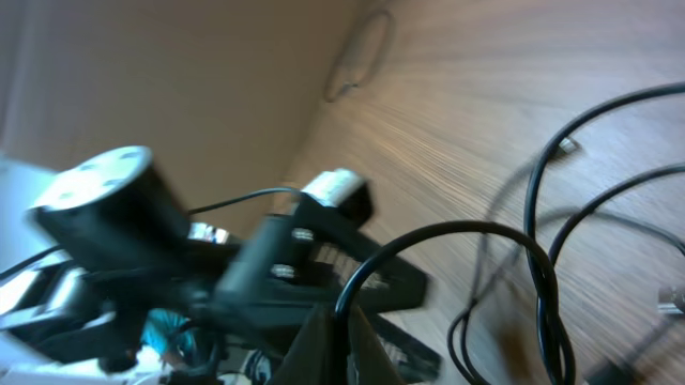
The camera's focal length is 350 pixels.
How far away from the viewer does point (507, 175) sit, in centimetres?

It's about 28.3 cm away.

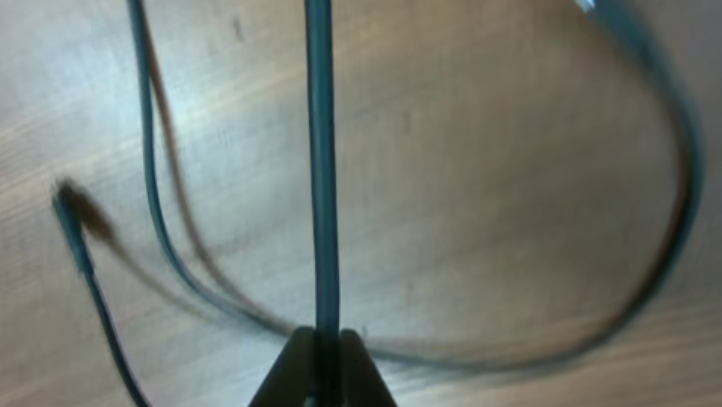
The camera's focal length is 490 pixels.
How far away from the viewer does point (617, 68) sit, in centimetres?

It's about 16.7 cm away.

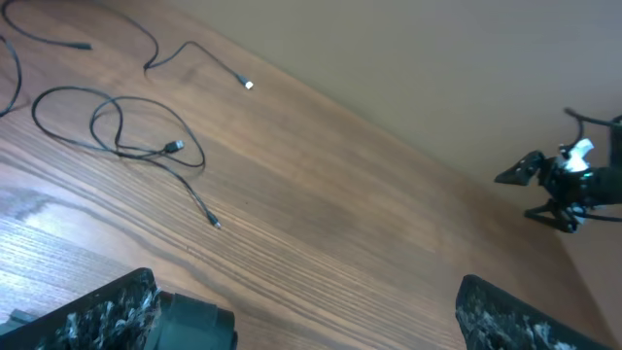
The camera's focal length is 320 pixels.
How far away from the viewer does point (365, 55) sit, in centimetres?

It's about 82.6 cm away.

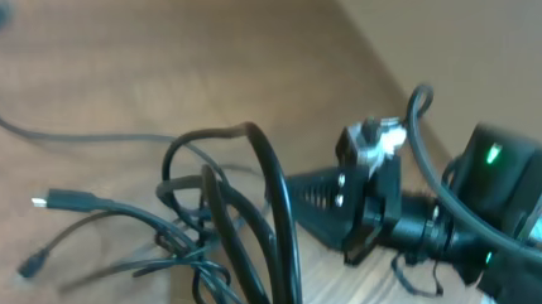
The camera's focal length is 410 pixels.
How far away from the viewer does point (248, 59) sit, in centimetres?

It's about 56.8 cm away.

